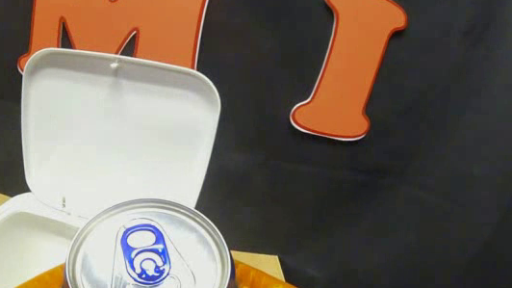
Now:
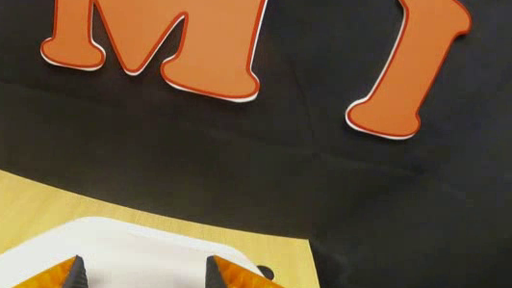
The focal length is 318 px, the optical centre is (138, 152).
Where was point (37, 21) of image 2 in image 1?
[15, 39]
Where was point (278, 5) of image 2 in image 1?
[215, 17]
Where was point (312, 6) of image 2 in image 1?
[247, 16]
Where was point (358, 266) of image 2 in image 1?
[330, 278]
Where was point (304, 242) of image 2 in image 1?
[272, 257]
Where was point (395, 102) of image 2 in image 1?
[338, 102]
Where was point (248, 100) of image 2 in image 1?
hidden
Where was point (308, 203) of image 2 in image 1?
[268, 211]
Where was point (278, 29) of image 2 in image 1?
[218, 39]
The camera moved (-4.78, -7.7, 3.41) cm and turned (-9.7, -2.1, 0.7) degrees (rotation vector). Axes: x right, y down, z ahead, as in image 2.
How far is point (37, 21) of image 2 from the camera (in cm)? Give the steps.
In image 1: (15, 39)
Lens distortion: too large to triangulate
Estimated depth ≈ 42.6 cm
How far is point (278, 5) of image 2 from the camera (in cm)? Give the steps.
In image 1: (215, 17)
Lens distortion: too large to triangulate
Estimated depth ≈ 31.8 cm
